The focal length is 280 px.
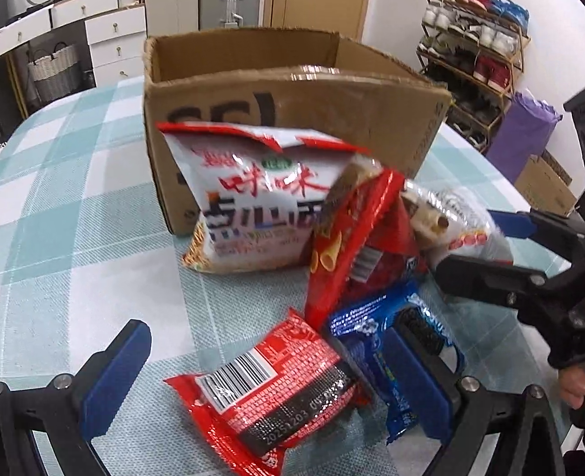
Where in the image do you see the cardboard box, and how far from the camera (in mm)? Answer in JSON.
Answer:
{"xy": [297, 94], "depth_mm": 139}

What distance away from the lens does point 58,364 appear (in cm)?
11.4

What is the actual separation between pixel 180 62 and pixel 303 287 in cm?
25.4

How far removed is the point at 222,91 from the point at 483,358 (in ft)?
0.820

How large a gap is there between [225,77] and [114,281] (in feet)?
0.490

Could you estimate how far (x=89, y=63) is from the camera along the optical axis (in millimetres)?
1245

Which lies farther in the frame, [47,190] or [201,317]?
[47,190]

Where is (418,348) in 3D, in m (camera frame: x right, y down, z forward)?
(0.045, 0.038, 0.085)

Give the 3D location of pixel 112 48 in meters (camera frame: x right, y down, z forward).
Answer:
(-1.117, -1.243, 1.182)

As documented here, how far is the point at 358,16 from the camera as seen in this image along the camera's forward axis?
2.133 m

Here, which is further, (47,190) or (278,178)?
(47,190)

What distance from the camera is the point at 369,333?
14.4 cm

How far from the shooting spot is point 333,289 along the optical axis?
0.137 m

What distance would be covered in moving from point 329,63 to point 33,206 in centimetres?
37.8

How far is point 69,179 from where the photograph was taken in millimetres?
219

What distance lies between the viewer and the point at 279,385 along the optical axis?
0.118 metres

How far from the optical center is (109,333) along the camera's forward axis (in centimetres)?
13.8
